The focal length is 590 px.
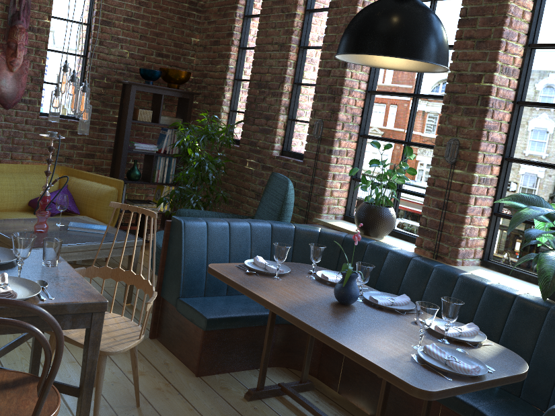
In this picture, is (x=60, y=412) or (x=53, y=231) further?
(x=53, y=231)

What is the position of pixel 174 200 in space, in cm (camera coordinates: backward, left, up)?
(-545, 96, 7)

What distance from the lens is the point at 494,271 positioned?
147 inches

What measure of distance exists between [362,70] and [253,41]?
1.49m

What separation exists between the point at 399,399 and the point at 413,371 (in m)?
0.97

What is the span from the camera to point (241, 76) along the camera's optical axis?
5.76m

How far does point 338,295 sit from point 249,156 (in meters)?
2.58

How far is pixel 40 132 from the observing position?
17.7 ft

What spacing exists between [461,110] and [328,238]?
1.18 meters

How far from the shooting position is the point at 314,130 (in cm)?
461

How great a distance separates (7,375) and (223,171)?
131 inches

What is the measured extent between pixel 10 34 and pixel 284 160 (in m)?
2.66

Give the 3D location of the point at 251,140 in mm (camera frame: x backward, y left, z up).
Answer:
(-5358, 240, 611)

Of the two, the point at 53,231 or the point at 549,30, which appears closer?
the point at 549,30

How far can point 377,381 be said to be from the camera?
11.0 feet

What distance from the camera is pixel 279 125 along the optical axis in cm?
510

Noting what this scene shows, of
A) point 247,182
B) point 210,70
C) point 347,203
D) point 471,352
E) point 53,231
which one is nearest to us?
point 471,352

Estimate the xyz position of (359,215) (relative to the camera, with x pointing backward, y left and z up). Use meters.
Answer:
(-4.21, -0.57, -0.05)

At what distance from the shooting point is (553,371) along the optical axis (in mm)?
2973

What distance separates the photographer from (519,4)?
351 cm

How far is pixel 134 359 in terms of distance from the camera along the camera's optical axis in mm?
2870

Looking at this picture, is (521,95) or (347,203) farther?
(347,203)

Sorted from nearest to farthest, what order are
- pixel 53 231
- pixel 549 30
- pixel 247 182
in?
pixel 549 30, pixel 53 231, pixel 247 182
